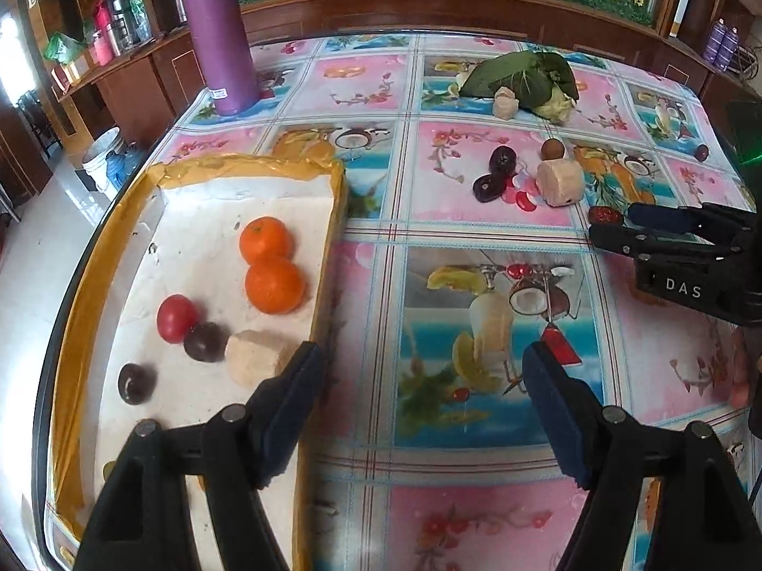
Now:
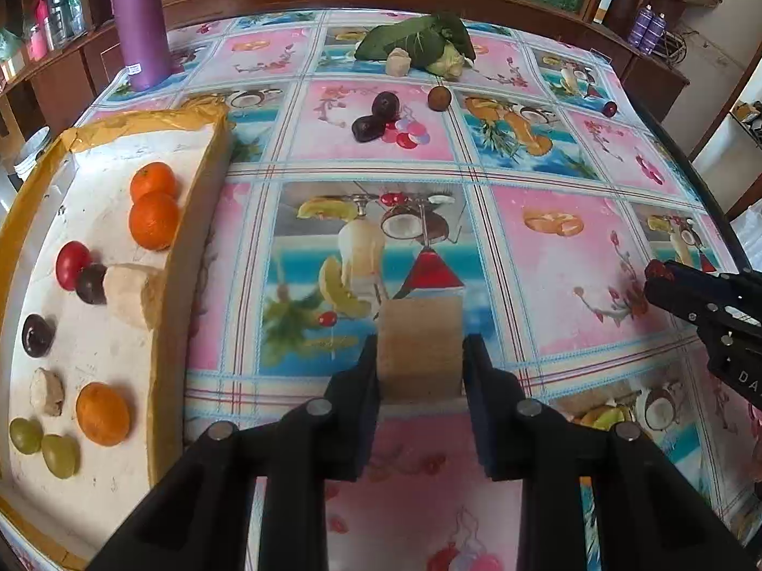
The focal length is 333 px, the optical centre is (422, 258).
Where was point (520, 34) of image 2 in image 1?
[614, 66]
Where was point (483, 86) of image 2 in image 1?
[587, 131]
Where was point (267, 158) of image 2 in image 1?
[387, 216]
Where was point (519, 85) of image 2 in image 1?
[619, 128]
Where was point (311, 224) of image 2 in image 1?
[441, 295]
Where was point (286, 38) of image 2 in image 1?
[381, 66]
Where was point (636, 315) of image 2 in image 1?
[716, 383]
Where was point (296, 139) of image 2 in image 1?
[415, 194]
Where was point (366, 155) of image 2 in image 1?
[489, 218]
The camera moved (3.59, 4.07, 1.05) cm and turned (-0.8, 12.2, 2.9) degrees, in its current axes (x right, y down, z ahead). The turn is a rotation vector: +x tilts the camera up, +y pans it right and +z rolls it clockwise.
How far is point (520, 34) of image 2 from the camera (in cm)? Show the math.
Match in image 1: (614, 66)
Lens distortion: too large to triangulate
Depth by eye ≈ 41.4 cm
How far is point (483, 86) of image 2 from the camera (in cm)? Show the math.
Match in image 1: (587, 131)
Lens distortion: too large to triangulate
Depth by eye ≈ 33.0 cm
